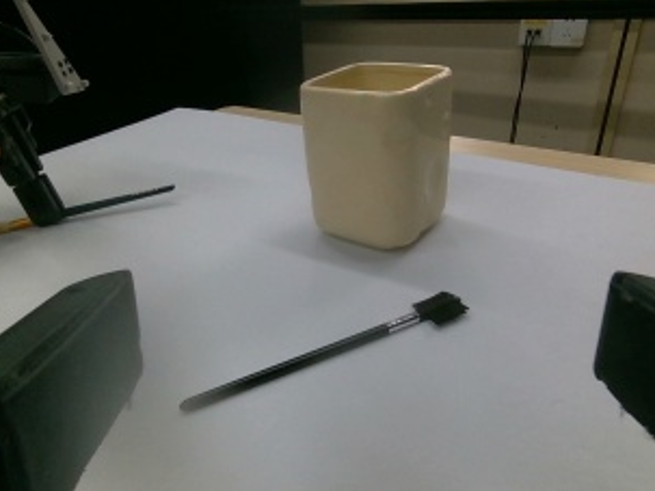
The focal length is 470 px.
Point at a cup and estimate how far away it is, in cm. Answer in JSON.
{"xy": [377, 104], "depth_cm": 27.2}
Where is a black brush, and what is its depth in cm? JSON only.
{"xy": [439, 308], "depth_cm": 27.0}
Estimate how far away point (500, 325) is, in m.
0.258
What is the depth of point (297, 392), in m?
0.230
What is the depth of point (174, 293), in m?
0.311
